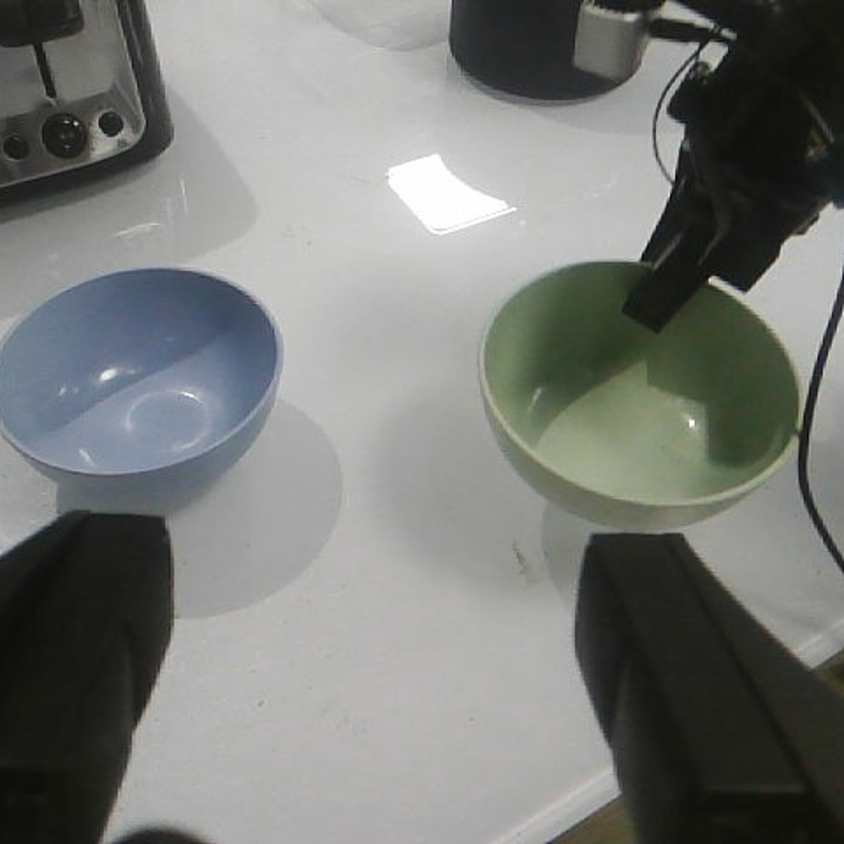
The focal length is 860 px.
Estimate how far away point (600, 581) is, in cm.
10.4
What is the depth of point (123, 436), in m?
0.431
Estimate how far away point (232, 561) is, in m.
0.389
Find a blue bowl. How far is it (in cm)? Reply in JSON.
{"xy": [136, 377], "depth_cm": 44.9}
